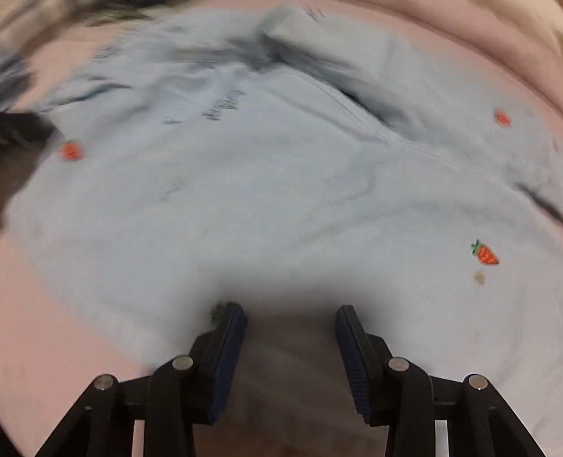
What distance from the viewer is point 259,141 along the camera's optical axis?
14.2cm

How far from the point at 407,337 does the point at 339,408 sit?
0.040m

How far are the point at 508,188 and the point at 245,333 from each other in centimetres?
17.7

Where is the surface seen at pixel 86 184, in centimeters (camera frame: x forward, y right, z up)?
(13.6, -11.9, 2.8)

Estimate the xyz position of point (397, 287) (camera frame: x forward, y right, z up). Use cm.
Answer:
(10.9, 4.9, -2.5)

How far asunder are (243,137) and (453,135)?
131mm

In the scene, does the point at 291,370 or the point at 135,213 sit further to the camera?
the point at 135,213

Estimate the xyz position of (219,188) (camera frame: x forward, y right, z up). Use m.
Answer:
(0.131, -0.030, 0.020)

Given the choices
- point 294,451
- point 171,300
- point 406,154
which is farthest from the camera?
point 406,154

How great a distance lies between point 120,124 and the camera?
15.6 cm

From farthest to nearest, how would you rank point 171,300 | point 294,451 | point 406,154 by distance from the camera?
1. point 406,154
2. point 171,300
3. point 294,451

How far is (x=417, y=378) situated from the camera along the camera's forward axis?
6.4cm

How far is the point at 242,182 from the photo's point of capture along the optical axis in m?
0.132

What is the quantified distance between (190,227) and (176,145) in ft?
0.178

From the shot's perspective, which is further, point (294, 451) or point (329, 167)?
point (329, 167)

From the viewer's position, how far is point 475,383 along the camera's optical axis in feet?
0.191

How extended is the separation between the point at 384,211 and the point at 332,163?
0.036 meters

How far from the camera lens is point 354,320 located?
0.094 m

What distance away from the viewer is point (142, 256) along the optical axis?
0.118 metres

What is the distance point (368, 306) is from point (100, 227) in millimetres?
137

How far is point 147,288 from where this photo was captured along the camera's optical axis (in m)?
0.112

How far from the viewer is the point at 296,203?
12.7 centimetres
